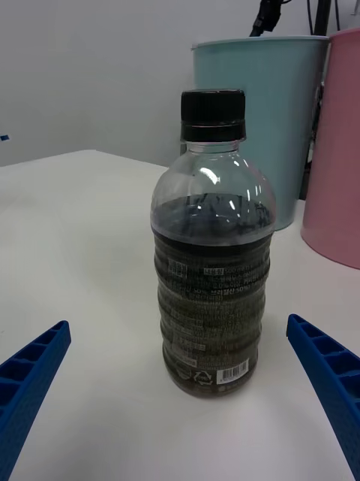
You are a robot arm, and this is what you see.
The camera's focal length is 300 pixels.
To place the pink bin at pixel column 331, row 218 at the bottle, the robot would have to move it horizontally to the left in the image.
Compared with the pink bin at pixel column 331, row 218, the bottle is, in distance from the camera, closer.
